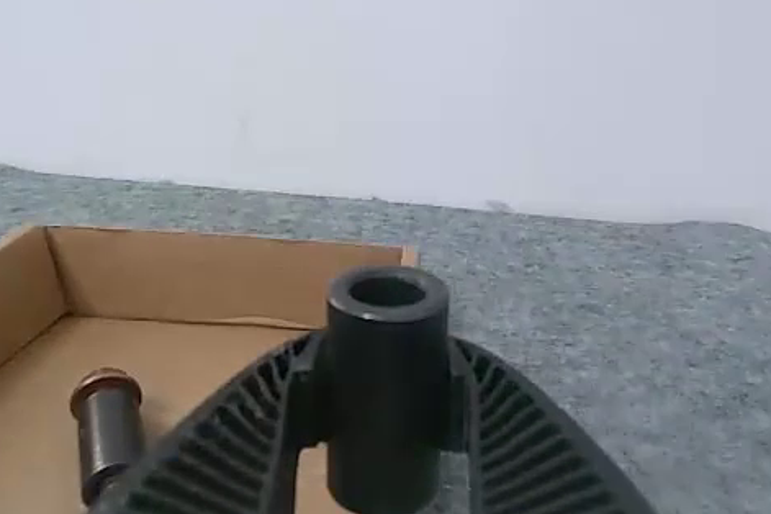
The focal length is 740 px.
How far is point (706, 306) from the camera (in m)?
0.321
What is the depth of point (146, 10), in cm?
40.2
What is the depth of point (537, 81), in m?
0.387
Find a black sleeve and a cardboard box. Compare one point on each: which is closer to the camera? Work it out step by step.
Black sleeve: at (387, 418), depth ≈ 11.2 cm
Cardboard box: at (216, 279), depth ≈ 29.1 cm
Depths: 11.2 < 29.1
Closer to the camera: black sleeve
